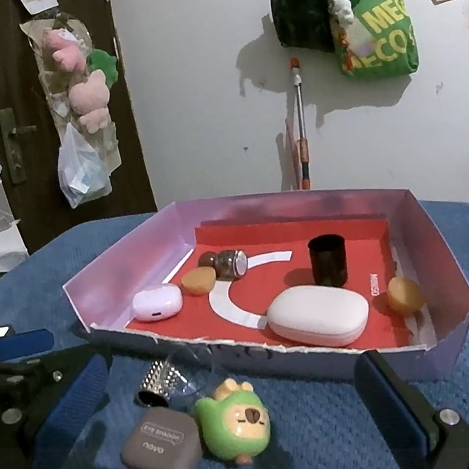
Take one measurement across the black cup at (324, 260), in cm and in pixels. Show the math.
Real size ≈ 3.4 cm
Endpoints: (310, 262), (346, 259)
Size in pixels = √((346 - 310)² + (262 - 259)²) = 36 px
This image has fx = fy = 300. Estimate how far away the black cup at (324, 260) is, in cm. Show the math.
Distance from the camera = focal length × real size / size in pixels = 300 × 3.4 / 36 = 28.3 cm
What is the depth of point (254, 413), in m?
0.151
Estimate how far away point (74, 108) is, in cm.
87.5
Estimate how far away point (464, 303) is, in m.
0.140
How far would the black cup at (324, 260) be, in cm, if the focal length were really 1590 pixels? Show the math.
Distance from the camera = focal length × real size / size in pixels = 1590 × 3.4 / 36 = 150.2 cm
